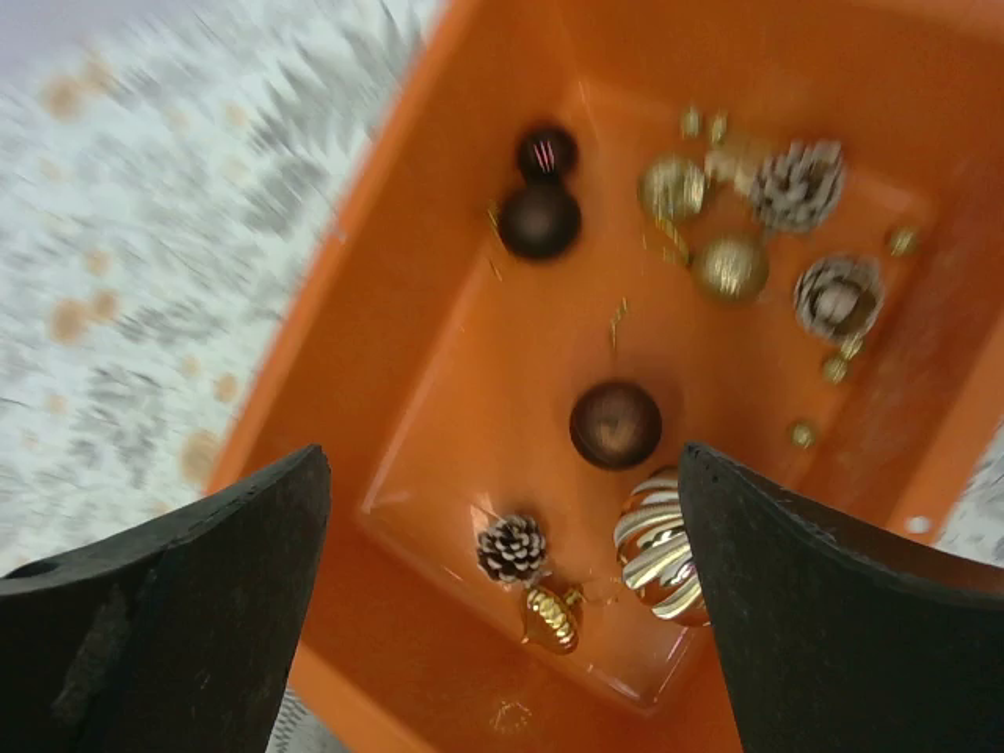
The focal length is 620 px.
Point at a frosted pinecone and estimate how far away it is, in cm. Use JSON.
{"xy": [838, 297], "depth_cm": 29.1}
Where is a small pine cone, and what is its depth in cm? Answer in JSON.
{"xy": [513, 545], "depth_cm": 32.3}
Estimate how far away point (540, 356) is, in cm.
36.9
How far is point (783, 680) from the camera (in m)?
0.094
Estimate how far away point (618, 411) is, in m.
0.309
